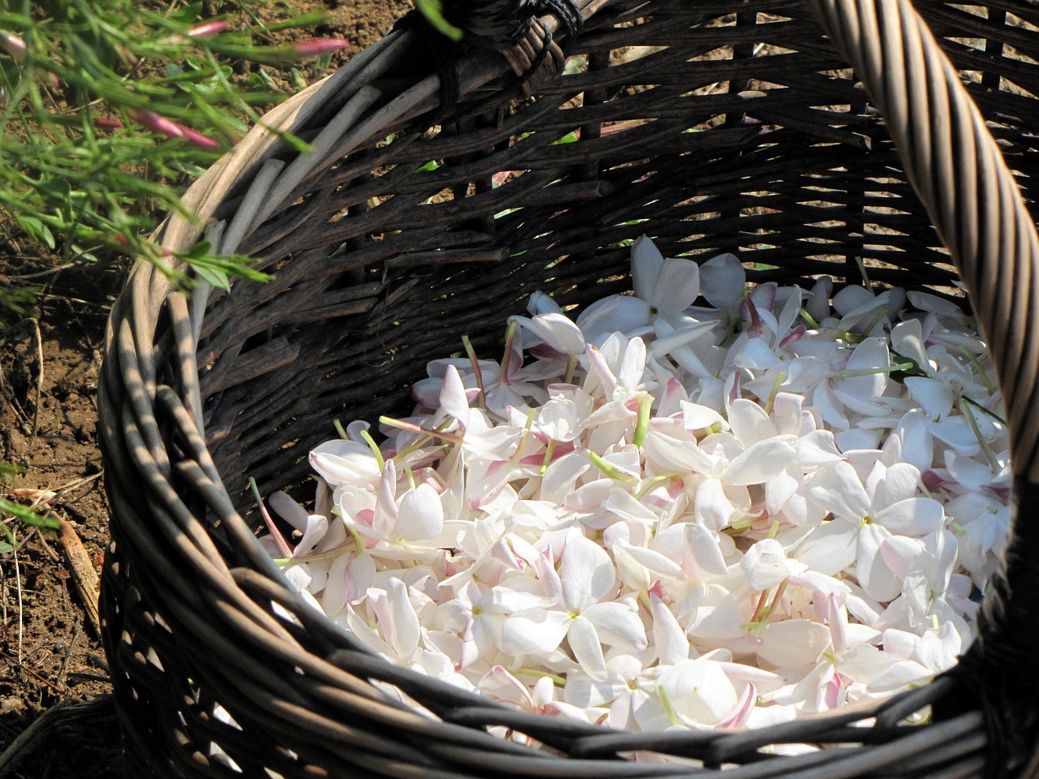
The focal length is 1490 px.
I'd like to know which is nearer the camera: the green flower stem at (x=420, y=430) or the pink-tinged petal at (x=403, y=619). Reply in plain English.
In the depth comparison of the green flower stem at (x=420, y=430) and the pink-tinged petal at (x=403, y=619), the closer one is the pink-tinged petal.
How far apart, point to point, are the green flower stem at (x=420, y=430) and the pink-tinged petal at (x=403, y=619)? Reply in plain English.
The green flower stem at (x=420, y=430) and the pink-tinged petal at (x=403, y=619) are 67 millimeters apart.
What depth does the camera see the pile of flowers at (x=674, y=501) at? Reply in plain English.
The pile of flowers at (x=674, y=501) has a depth from the camera of 364 millimeters.
